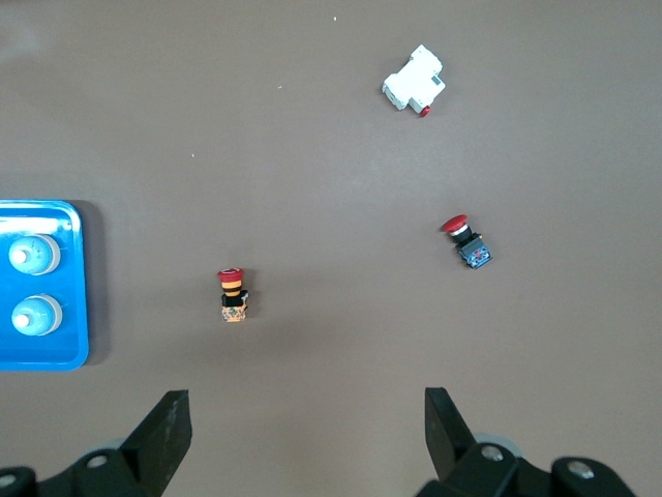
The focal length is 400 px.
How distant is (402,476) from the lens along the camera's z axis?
656mm

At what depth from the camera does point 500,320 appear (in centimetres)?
62.6

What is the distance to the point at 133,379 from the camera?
2.125 feet

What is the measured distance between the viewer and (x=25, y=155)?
61.4 cm

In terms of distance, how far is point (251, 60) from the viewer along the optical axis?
1.950ft

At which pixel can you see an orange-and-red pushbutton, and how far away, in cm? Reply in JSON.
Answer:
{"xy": [233, 294], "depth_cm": 60.0}

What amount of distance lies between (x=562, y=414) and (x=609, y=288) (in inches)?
8.50

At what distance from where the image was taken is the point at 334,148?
0.604 metres

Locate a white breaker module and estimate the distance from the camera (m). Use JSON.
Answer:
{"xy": [413, 81], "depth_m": 0.559}

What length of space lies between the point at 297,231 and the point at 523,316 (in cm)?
37.8

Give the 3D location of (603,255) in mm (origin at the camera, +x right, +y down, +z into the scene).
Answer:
(417, 8, 612)

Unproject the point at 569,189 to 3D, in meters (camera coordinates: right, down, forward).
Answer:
(0.358, -0.091, 0.603)

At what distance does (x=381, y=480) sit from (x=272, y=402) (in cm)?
22.4

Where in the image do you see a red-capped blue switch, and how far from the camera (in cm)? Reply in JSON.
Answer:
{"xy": [465, 241], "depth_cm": 59.3}

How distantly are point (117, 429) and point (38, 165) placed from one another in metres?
0.442

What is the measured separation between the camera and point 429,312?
627 millimetres

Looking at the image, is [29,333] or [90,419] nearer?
[29,333]

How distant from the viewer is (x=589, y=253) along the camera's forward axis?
612 mm
